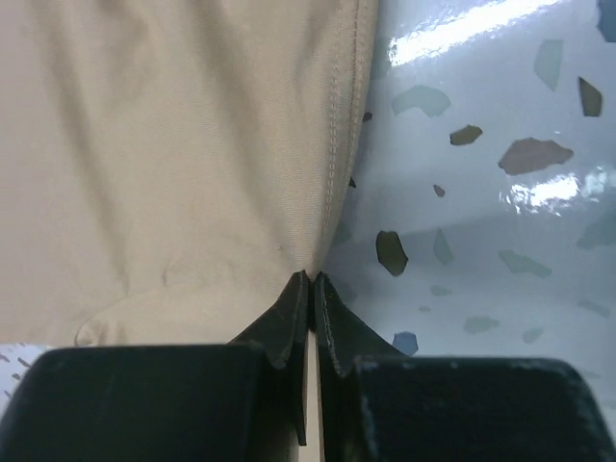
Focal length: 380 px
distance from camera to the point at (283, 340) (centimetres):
8.3
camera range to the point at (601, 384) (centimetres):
14.4
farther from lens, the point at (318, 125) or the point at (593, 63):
point at (318, 125)
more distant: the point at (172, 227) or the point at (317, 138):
point at (172, 227)
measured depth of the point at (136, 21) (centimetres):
16.0
